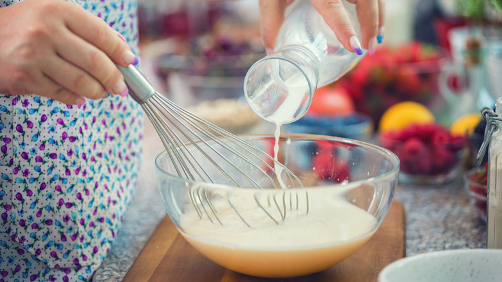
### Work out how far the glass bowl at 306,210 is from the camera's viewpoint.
0.669 m.

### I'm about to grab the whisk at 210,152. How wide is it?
0.070 m.

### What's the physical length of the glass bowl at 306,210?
0.185 m.

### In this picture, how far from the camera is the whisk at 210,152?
0.735 m.

